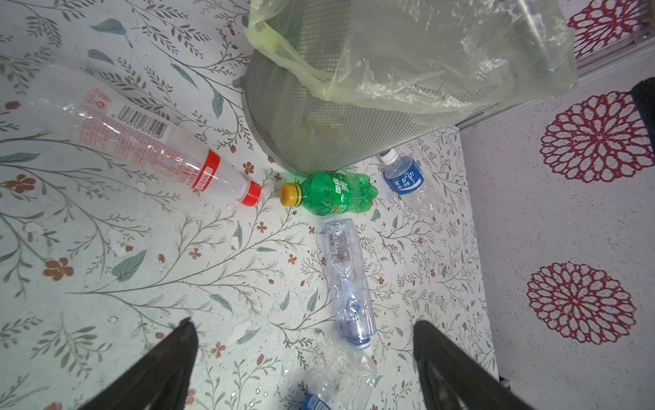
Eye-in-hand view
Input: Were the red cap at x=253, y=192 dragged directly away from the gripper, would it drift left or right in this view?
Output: Left
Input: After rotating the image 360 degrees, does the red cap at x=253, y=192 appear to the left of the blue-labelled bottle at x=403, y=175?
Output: Yes
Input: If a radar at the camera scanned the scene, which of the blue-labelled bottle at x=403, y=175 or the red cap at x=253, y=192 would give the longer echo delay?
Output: The blue-labelled bottle
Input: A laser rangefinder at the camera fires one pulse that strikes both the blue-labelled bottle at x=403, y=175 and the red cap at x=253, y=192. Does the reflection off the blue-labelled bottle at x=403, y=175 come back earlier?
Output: No
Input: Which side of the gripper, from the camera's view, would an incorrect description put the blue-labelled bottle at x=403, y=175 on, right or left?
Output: Left
